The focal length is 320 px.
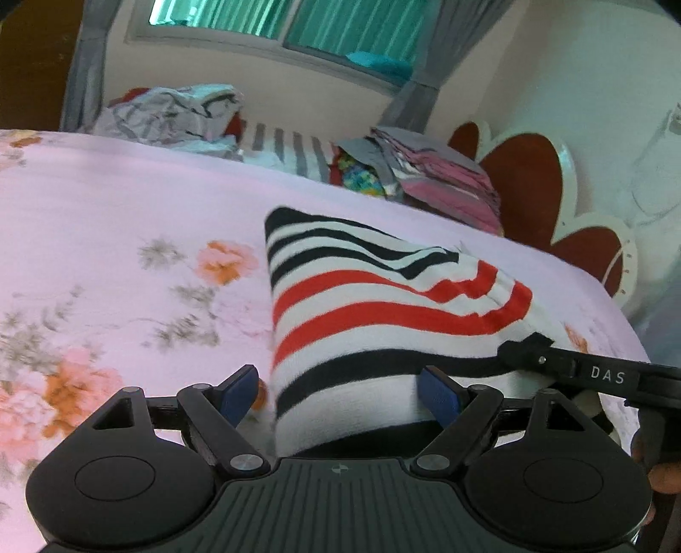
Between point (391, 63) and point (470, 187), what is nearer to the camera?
point (470, 187)

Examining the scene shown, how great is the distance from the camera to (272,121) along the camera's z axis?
1500 mm

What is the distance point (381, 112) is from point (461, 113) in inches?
19.91

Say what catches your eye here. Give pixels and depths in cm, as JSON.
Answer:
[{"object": "pink floral bedsheet", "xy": [106, 212], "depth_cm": 27.2}]

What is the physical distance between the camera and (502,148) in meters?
1.302

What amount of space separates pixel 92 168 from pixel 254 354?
36.6 centimetres

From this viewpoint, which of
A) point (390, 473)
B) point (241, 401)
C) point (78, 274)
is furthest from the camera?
point (78, 274)

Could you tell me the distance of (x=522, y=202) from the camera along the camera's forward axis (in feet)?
3.903

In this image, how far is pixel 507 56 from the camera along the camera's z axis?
4.325 feet

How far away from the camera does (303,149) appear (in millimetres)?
1382

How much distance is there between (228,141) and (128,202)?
90.3 centimetres

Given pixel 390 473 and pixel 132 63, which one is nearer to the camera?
pixel 390 473

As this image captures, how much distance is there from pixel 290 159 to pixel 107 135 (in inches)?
30.08

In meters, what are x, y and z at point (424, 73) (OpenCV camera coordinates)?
(0.450, -1.207, 1.387)

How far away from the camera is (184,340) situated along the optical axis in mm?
217

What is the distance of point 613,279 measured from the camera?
77.9 centimetres

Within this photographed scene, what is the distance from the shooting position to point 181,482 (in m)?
0.050

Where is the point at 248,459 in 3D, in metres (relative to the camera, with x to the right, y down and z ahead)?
(-0.021, 0.036, 0.061)
